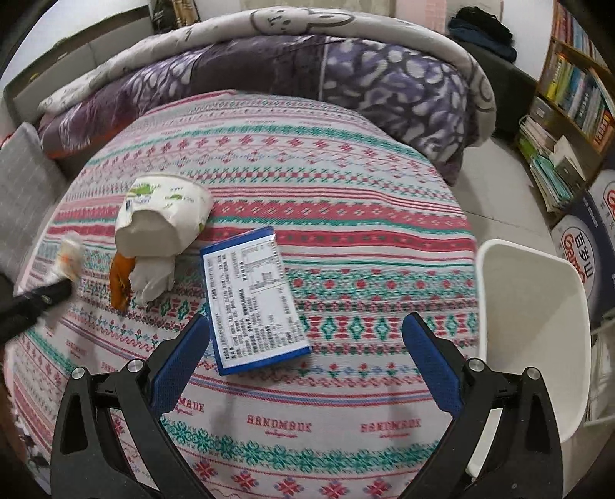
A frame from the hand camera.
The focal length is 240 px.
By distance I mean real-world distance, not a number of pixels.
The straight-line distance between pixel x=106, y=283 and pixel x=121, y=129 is 53.2 cm.
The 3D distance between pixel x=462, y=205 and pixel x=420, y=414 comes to 60.3 cm.
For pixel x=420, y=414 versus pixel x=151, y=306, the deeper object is pixel x=151, y=306.
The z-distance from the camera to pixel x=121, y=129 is 41.8 cm.
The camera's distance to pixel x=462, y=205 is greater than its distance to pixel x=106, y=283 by 38.0 cm.
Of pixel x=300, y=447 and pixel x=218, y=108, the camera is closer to pixel x=300, y=447.
